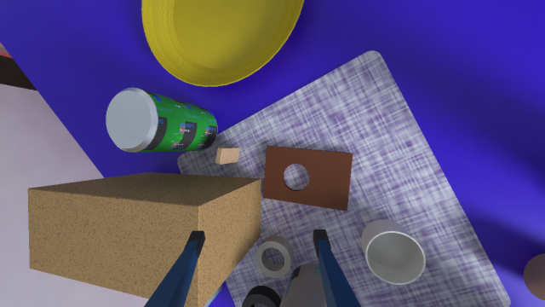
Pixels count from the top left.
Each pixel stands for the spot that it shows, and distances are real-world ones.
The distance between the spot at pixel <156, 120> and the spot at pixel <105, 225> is 10cm.
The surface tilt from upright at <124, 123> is 90°.
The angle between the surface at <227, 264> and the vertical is 0°.
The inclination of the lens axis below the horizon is 74°.
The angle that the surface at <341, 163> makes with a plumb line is 90°.
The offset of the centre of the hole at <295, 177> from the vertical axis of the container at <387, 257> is 14cm.
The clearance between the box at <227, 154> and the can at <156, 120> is 3cm.
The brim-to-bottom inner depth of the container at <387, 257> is 3cm.
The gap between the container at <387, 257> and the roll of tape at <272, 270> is 9cm.
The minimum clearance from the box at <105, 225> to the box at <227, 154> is 2cm.
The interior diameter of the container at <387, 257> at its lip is 5cm.
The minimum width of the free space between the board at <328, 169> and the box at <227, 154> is 4cm.
